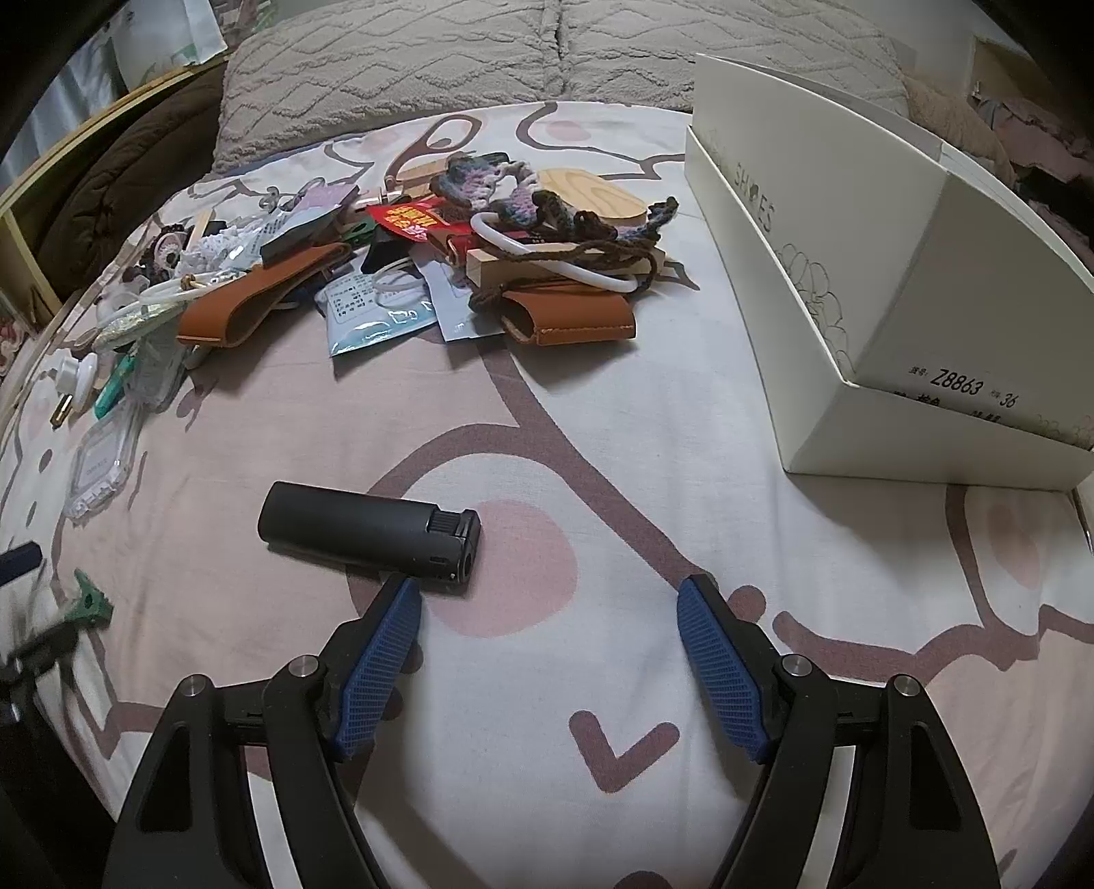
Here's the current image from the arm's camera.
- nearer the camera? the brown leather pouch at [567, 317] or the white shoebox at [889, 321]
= white shoebox
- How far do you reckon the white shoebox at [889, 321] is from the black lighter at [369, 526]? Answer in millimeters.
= 155
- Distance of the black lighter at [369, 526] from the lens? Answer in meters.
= 0.117
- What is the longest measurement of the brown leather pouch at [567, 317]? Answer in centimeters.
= 5.2
